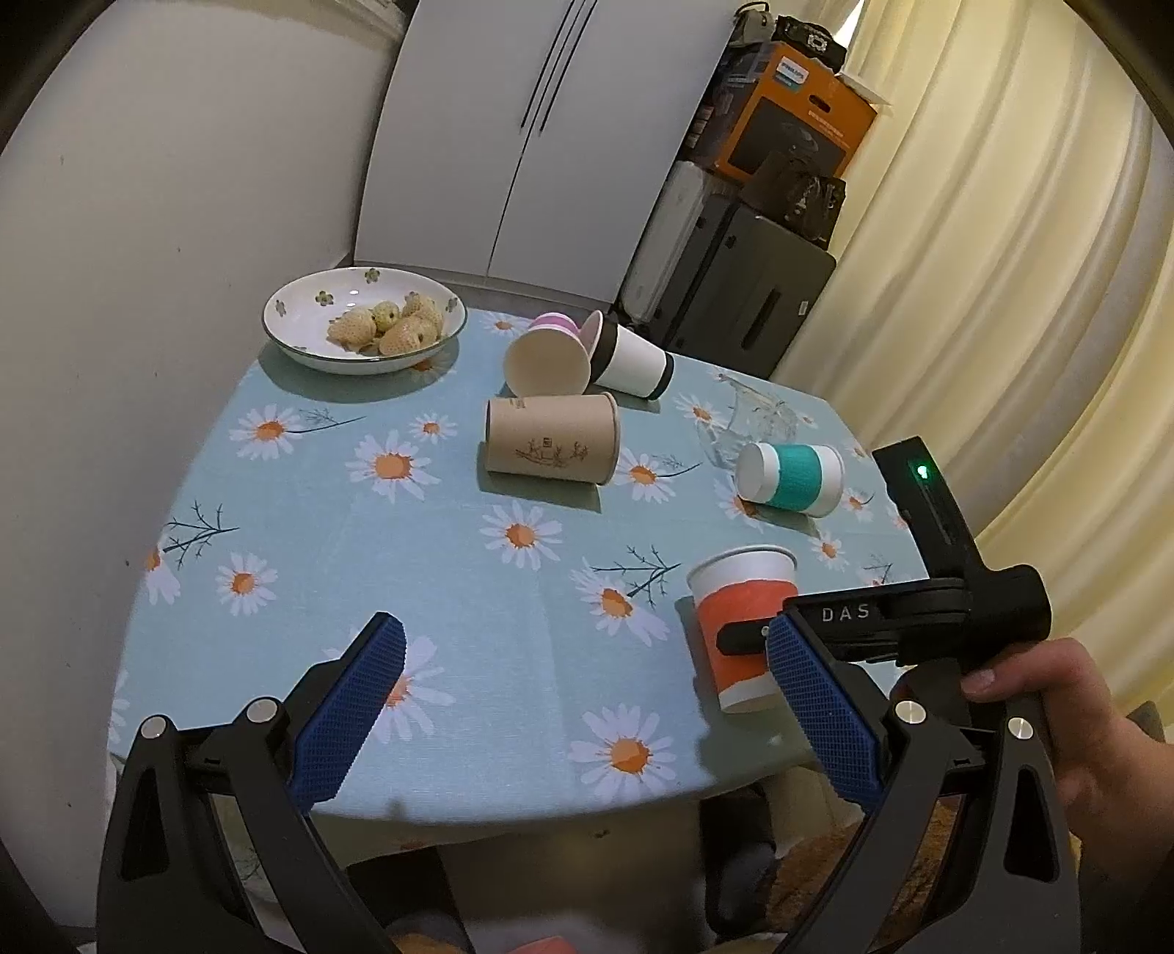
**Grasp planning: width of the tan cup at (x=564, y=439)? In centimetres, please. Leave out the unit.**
5.6

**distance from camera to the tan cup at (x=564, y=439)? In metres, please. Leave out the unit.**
0.301

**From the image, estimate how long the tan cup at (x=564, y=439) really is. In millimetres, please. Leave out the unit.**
90

